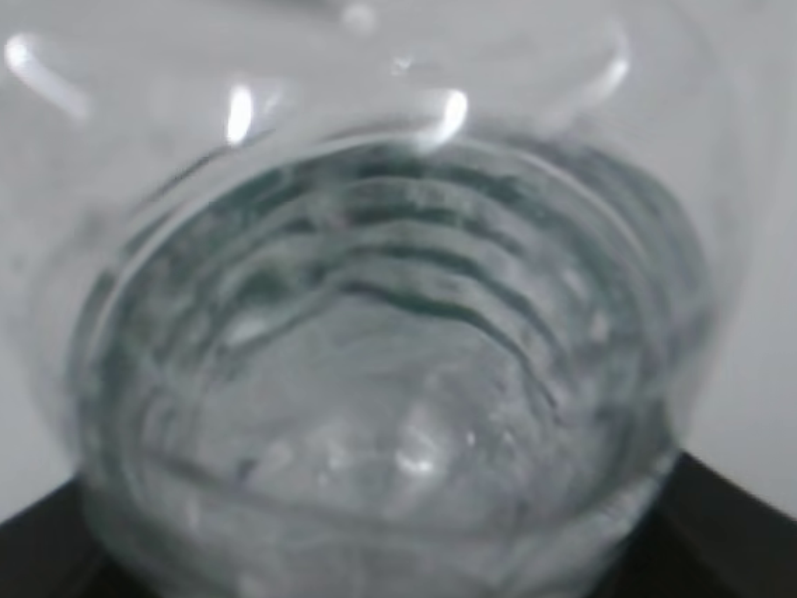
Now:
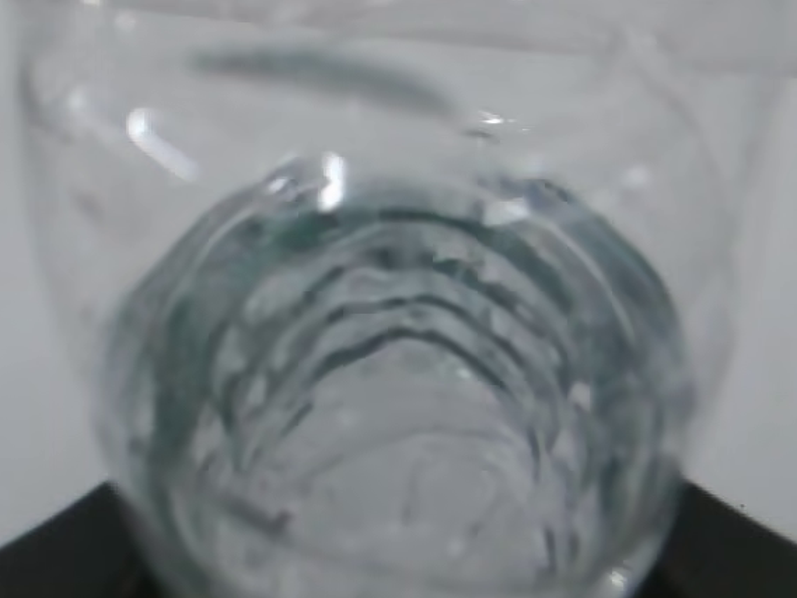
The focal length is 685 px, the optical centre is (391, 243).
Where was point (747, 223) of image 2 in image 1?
out of view
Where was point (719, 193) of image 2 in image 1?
out of view
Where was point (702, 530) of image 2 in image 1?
on the gripper
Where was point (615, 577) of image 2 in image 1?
on the gripper
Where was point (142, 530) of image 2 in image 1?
on the gripper
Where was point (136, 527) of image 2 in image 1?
on the gripper
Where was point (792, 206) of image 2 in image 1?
out of view
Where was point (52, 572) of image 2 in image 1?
on the gripper
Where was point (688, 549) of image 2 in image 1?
on the gripper
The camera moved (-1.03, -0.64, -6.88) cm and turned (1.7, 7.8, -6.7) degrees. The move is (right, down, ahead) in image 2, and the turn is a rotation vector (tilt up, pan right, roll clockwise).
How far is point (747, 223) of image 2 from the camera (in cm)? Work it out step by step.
Same point in image 1: out of view, so can't triangulate
Estimated depth ≈ 29.5 cm
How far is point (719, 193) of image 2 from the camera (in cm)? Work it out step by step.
Same point in image 1: out of view, so can't triangulate
Estimated depth ≈ 31.0 cm
